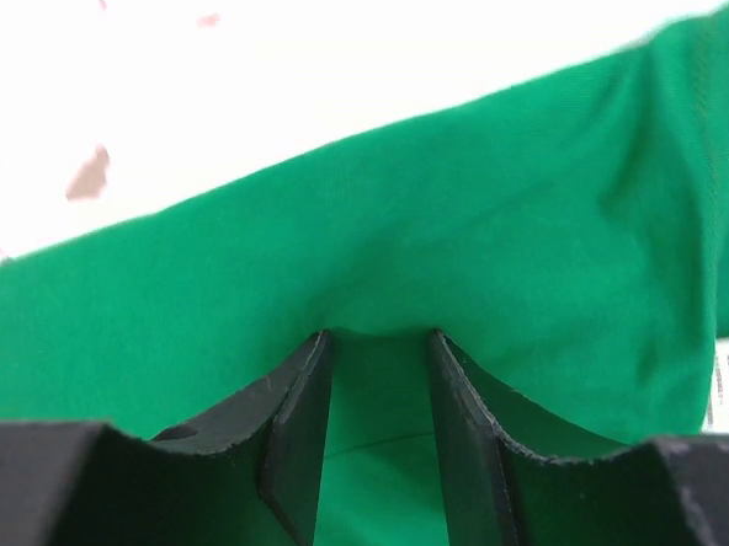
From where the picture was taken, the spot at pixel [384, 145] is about 14 centimeters away.
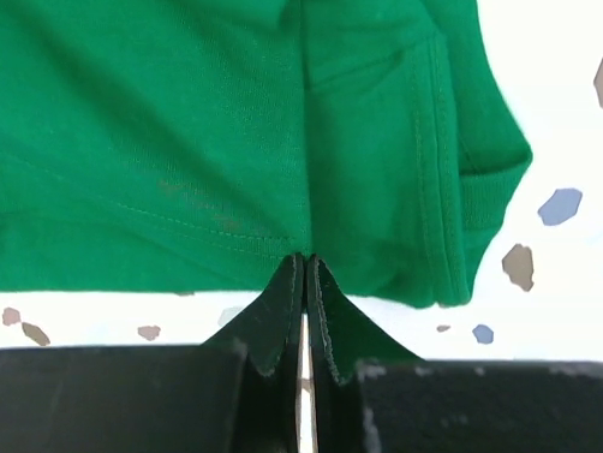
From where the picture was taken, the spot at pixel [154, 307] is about 19 centimeters away.
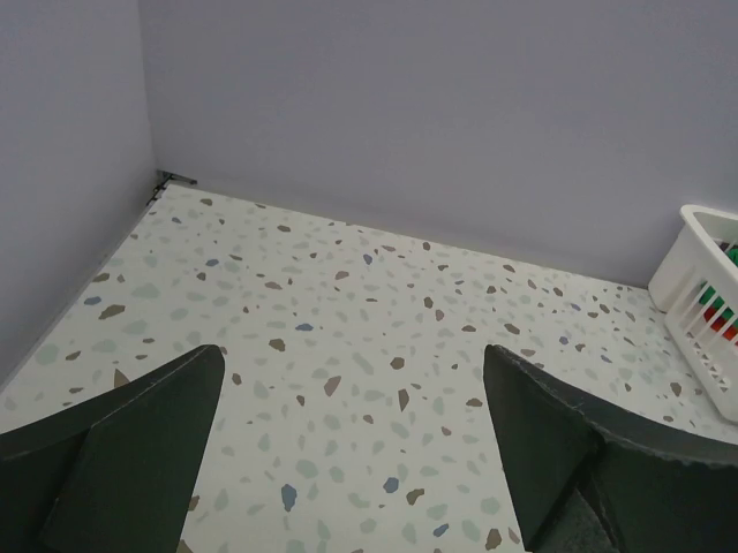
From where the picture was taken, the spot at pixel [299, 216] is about 65 centimeters away.
